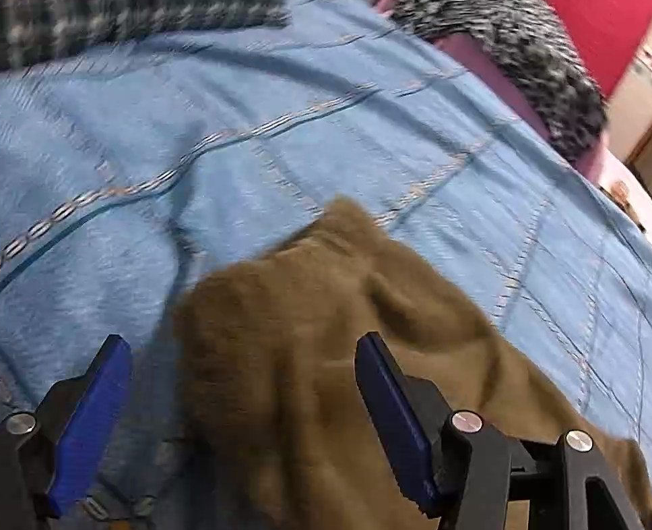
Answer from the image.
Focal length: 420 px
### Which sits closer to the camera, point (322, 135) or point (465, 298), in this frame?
Point (465, 298).

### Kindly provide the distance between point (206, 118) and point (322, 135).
Approximately 11.3 cm.

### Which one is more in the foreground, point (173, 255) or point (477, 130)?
Point (173, 255).

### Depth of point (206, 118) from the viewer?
Approximately 31.3 cm.

